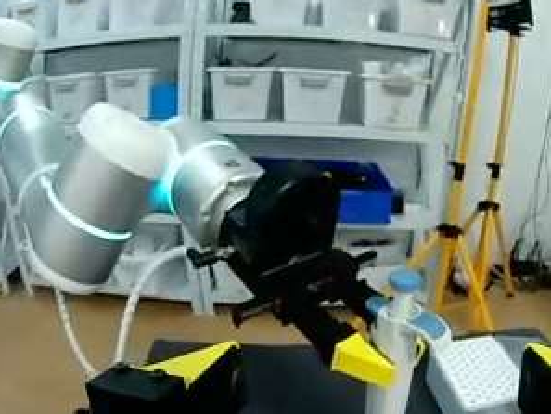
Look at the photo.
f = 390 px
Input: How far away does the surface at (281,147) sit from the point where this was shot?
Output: Roughly 7.2 ft from the viewpoint.
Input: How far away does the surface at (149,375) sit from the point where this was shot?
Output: Roughly 0.3 ft from the viewpoint.
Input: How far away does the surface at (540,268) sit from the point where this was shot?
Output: Roughly 7.2 ft from the viewpoint.
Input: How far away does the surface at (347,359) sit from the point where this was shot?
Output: Roughly 0.8 ft from the viewpoint.
